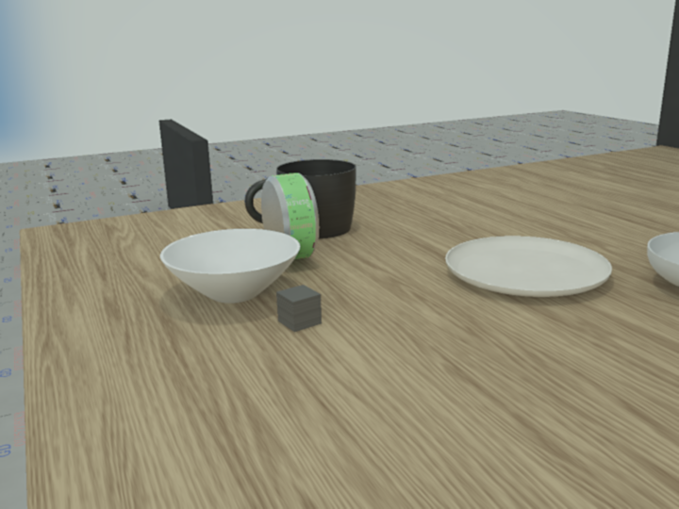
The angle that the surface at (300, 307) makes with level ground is 90 degrees.
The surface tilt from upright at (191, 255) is 41 degrees.
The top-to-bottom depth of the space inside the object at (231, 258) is 4 cm.
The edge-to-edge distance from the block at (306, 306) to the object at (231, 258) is 2 cm.
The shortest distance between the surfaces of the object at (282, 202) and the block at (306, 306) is 10 cm.
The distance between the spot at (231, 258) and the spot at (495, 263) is 25 cm.
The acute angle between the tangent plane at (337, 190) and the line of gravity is 2 degrees.
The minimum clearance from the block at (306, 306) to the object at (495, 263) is 14 cm.
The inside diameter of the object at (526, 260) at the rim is 15 cm.
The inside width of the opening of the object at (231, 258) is 11 cm.
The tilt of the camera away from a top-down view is 71 degrees.
